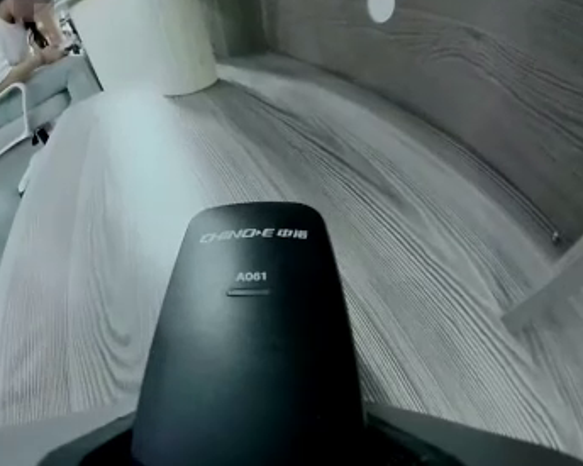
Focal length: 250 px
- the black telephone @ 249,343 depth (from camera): 8.5 centimetres
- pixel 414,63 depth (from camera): 25.4 centimetres
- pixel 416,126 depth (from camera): 25.8 centimetres
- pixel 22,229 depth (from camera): 17.3 centimetres
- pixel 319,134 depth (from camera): 23.9 centimetres
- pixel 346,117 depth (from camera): 26.4 centimetres
